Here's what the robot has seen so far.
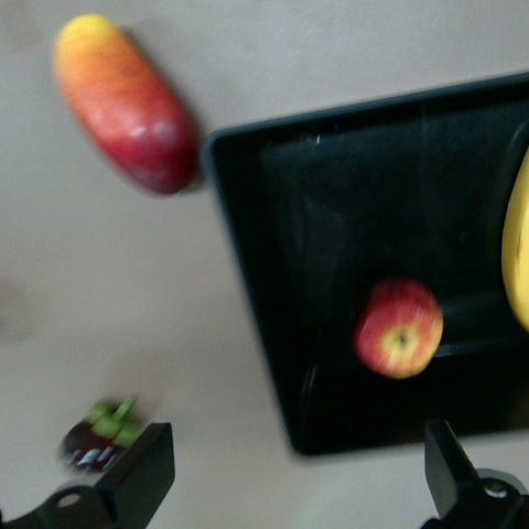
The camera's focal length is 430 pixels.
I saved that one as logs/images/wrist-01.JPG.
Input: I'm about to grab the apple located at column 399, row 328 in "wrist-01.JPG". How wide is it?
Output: 0.063 meters
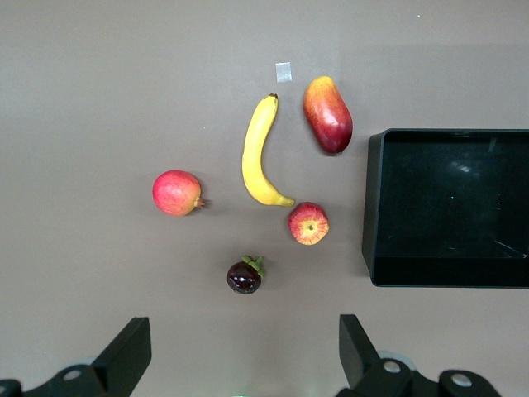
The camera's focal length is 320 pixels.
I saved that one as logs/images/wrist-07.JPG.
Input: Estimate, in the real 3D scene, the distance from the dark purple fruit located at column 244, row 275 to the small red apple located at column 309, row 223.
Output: 0.146 meters
